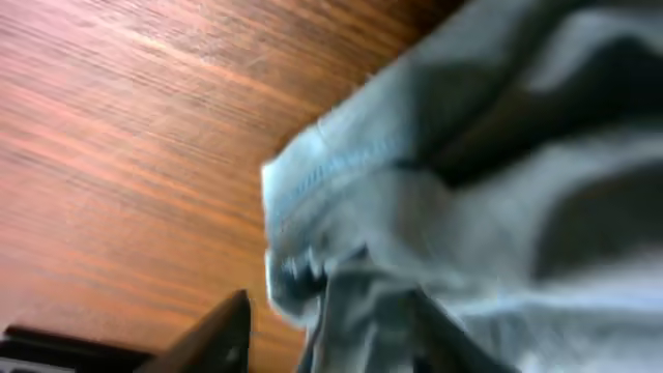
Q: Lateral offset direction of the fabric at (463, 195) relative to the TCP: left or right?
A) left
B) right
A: B)
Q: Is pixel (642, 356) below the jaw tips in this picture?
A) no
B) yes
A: B)
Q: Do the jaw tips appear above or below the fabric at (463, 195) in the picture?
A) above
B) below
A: B)
